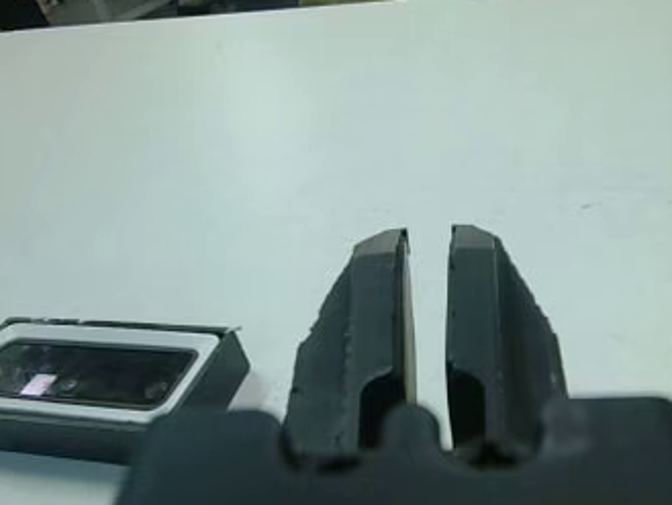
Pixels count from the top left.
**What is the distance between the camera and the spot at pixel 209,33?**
684 millimetres

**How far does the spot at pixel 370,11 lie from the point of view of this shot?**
639 millimetres

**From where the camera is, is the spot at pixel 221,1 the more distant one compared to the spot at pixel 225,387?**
Yes

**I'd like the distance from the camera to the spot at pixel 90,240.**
363 millimetres

